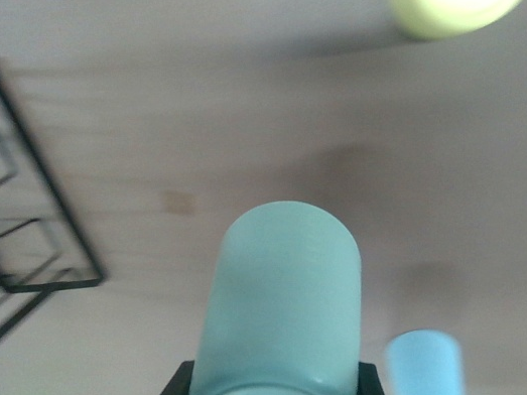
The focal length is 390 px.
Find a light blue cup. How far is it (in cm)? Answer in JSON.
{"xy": [274, 386], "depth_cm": 11.4}
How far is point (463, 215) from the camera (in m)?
0.33
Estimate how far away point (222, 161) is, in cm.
33.5
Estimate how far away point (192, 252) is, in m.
0.39
